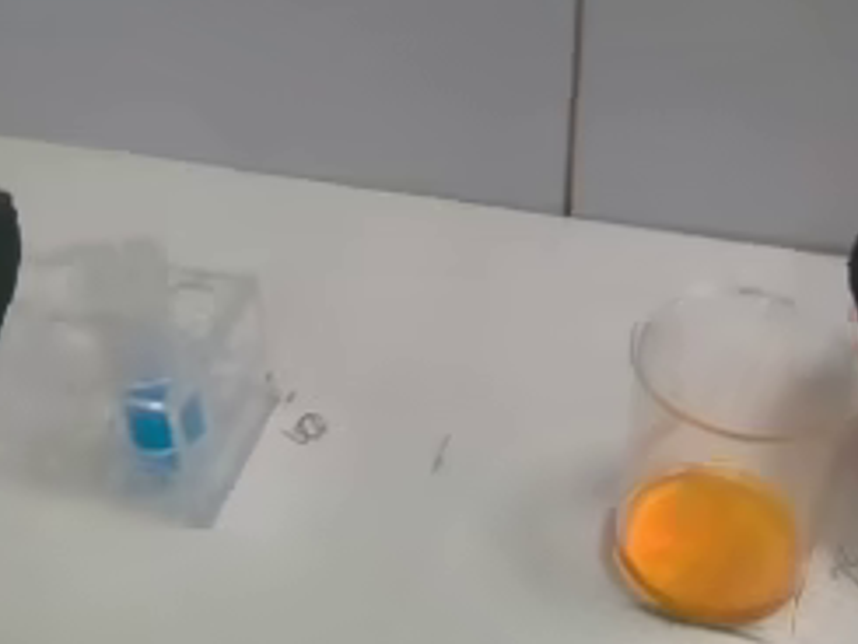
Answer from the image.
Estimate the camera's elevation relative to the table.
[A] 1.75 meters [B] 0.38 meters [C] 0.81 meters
[B] 0.38 meters
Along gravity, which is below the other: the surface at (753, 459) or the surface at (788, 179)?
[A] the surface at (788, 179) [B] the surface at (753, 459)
[A] the surface at (788, 179)
